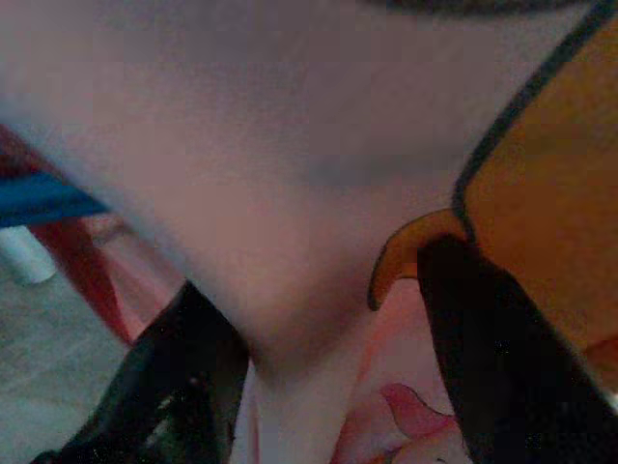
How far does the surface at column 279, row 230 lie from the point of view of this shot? Roughly 6.4cm.
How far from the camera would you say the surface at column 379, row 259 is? It's about 8.5cm away.
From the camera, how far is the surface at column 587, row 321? Roughly 9.5cm from the viewpoint.
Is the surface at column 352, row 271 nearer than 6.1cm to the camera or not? no
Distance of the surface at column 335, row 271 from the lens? The depth is 7.5cm.
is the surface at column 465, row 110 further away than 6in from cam no
